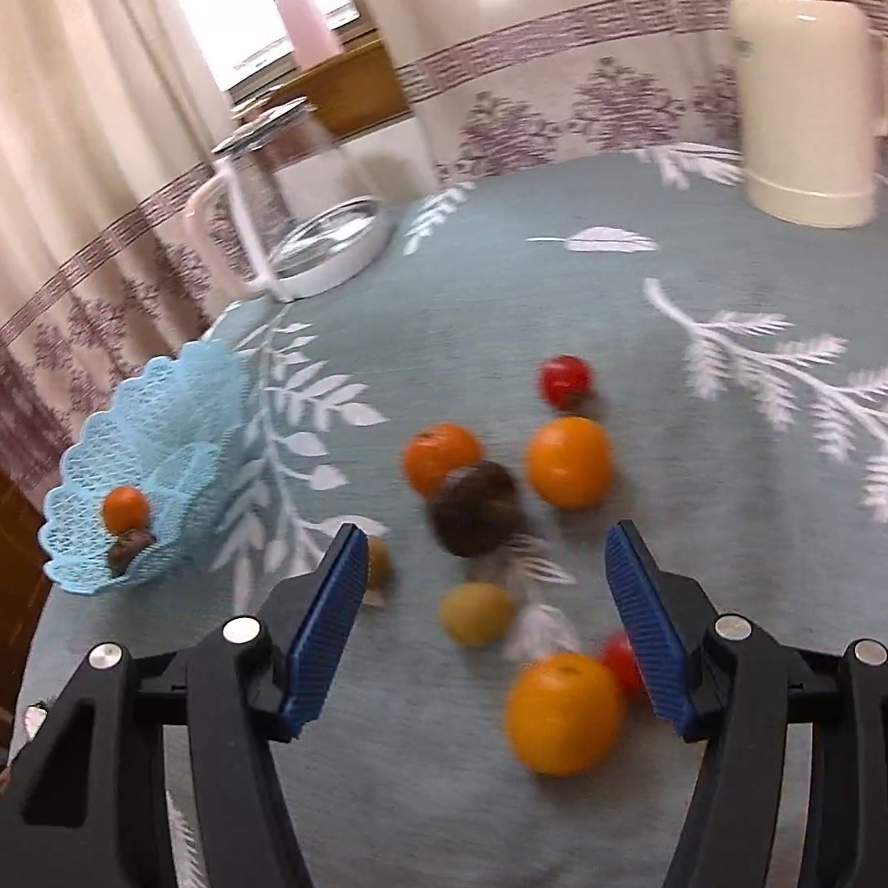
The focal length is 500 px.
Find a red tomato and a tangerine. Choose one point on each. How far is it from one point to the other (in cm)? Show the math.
Red tomato: at (563, 379), depth: about 24.7 cm
Tangerine: at (441, 456), depth: about 22.7 cm
Offset in the image plane: about 7.0 cm
Depth offset = 24.7 - 22.7 = 2.0 cm
Distance = sqrt(offset in the image plane^2 + depth offset^2) = sqrt(7.0^2 + 2.0^2) = 7.3 cm
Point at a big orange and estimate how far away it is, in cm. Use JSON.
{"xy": [563, 711], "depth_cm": 12.5}
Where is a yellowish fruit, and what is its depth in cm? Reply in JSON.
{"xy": [476, 613], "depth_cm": 17.5}
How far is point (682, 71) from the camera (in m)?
0.438
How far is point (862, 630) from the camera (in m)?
0.130
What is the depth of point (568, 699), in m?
0.126
